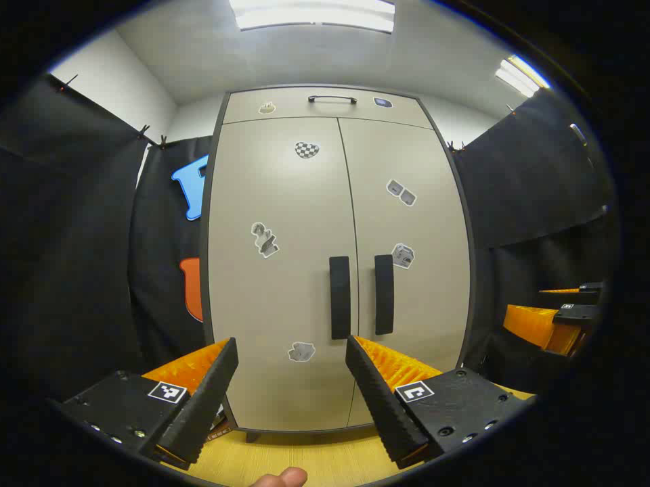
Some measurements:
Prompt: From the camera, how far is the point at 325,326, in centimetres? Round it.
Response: About 33 centimetres

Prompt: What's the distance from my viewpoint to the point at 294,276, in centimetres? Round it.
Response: About 34 centimetres

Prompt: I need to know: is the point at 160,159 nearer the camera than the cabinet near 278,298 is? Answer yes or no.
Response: No

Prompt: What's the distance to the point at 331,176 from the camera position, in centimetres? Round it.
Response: About 36 centimetres

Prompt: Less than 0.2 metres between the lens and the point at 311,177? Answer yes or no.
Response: No

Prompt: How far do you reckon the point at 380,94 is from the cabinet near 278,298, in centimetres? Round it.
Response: About 60 centimetres

